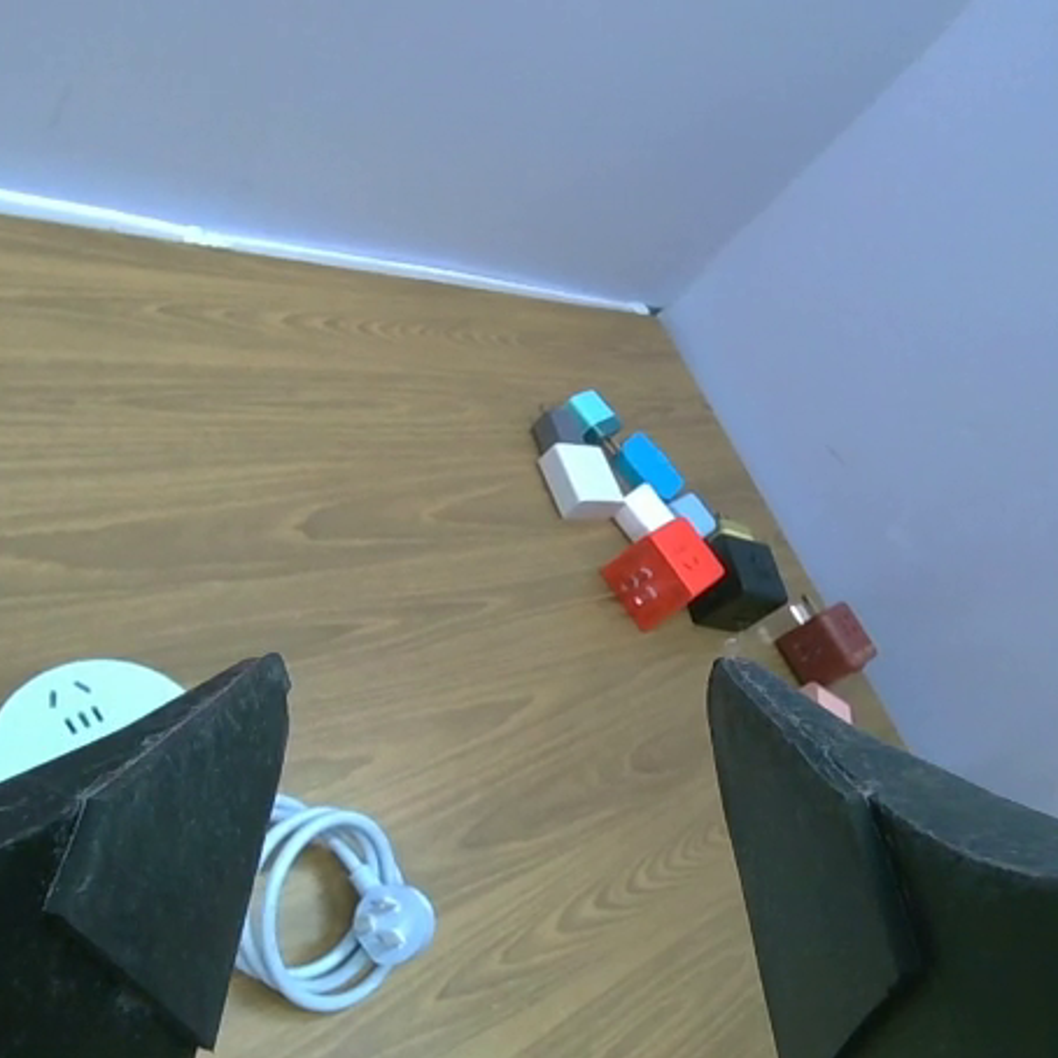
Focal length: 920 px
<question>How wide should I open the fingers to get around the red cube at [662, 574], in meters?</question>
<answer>0.080 m.</answer>
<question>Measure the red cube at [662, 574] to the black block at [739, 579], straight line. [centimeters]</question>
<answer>7.9 cm.</answer>
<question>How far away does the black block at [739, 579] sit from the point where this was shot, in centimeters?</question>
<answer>72.5 cm.</answer>
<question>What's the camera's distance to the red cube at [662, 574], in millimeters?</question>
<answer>684 mm.</answer>
